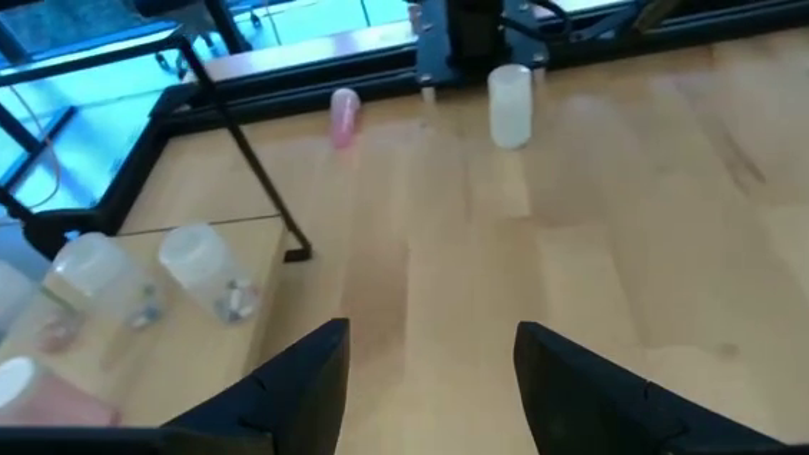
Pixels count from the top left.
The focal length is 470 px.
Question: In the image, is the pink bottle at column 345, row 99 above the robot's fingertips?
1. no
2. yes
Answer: 2

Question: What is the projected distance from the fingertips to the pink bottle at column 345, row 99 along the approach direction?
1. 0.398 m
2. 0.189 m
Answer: 1

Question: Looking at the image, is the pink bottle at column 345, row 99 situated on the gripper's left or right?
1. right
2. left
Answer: 2

